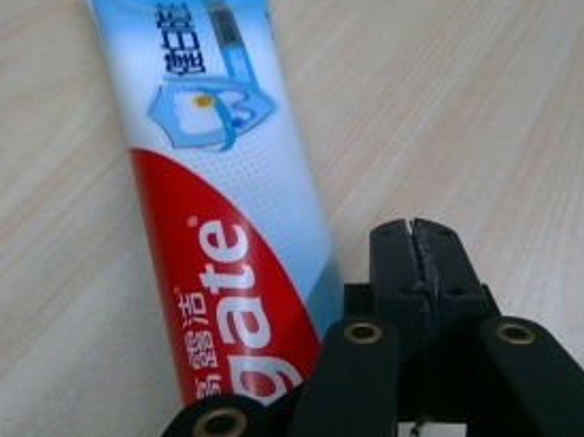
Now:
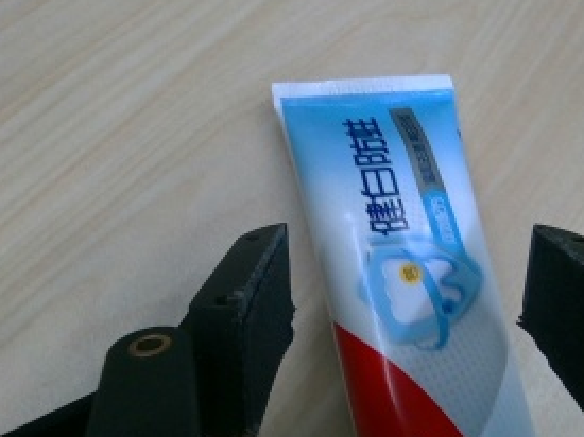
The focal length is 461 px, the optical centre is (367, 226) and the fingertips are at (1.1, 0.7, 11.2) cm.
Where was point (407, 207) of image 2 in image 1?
[206, 58]
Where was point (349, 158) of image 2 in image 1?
[152, 22]
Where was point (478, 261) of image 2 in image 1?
[272, 94]
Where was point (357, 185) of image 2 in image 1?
[157, 41]
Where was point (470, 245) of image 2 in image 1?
[264, 82]
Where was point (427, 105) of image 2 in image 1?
out of view
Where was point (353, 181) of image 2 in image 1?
[153, 38]
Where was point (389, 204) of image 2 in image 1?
[188, 55]
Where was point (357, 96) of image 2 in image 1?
out of view
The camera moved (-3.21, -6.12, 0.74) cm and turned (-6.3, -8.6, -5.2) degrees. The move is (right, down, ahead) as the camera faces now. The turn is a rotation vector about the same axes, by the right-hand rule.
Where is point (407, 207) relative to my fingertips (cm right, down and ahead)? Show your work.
In image 1: (206, 58)
Lens distortion: small
Without the rotation = (206, 58) rotated by (6.3, 8.6, 5.2) degrees = (293, -5)
Disparity in y = -5 - 207 = -212 px
Pixels from centre = -5 - 226 = -231 px
Depth = (focal length · move down - pixels from centre · move ahead) / disparity = (461 · (-6.12) - (-231) · 0.74) / (-212) = (-2821.32 - (-170.94)) / (-212) = -2650.38 / (-212) = 12.5 cm
Right of the camera = (x - centre x) · depth / focal length = (407 - 367) · 12.5 / 461 = 1.1 cm
Down from the camera = (y - centre y) · depth / focal length = (207 - 226) · 12.5 / 461 = -0.5 cm
Offset = (right, down, depth) - fingertips = (1.1, -0.5, 12.5) - (1.1, 0.7, 11.2) = (0.0, -1.2, 1.3) cm
Between the fingers? no
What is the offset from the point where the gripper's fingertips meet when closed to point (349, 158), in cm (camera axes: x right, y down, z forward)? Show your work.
In image 1: (152, 22)
Lens distortion: small
Without the rotation = (152, 22) rotated by (6.3, 8.6, 5.2) degrees = (243, -45)
Disparity in y = -45 - 158 = -203 px
Pixels from centre = -45 - 226 = -271 px
Depth = (focal length · move down - pixels from centre · move ahead) / disparity = (461 · (-6.12) - (-271) · 0.74) / (-203) = (-2821.32 - (-200.54)) / (-203) = -2620.78 / (-203) = 12.9 cm
Right of the camera = (x - centre x) · depth / focal length = (349 - 367) · 12.9 / 461 = -0.5 cm
Down from the camera = (y - centre y) · depth / focal length = (158 - 226) · 12.9 / 461 = -1.9 cm
Offset = (right, down, depth) - fingertips = (-0.5, -1.9, 12.9) - (1.1, 0.7, 11.2) = (-1.6, -2.6, 1.7) cm
Between the fingers? no
